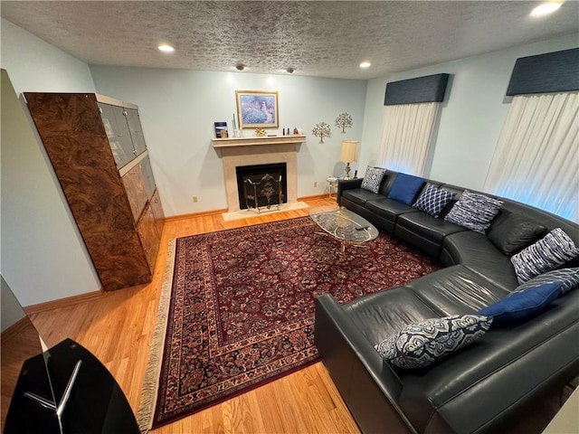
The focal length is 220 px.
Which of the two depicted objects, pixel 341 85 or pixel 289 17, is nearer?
pixel 289 17

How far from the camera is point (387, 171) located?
392cm

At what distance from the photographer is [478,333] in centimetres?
95

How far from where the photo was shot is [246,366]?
5.29ft

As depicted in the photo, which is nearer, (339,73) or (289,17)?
(289,17)

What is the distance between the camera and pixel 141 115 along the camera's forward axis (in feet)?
10.9

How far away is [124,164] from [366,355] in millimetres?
2644

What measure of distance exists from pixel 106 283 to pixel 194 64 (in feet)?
9.61

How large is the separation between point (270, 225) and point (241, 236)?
1.82ft

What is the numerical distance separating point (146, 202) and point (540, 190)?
457cm

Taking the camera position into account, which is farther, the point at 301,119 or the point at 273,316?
the point at 301,119

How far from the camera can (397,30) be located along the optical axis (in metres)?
1.96

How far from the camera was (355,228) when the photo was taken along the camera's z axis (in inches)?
114

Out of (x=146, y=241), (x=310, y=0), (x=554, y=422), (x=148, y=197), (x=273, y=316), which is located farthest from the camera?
(x=148, y=197)

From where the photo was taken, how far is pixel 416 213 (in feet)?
9.96

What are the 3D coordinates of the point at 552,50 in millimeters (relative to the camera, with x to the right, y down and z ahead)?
(2589, -1644, 2201)

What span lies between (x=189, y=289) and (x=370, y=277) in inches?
77.2

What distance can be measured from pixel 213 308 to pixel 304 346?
92 cm

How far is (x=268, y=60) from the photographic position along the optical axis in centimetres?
285

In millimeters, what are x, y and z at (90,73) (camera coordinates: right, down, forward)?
(-2651, -1914, 2982)

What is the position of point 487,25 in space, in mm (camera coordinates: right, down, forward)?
(1661, -1607, 1877)

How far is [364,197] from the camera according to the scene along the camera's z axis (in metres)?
3.69

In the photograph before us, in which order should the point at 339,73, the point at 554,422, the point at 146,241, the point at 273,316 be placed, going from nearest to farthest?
the point at 554,422
the point at 273,316
the point at 146,241
the point at 339,73
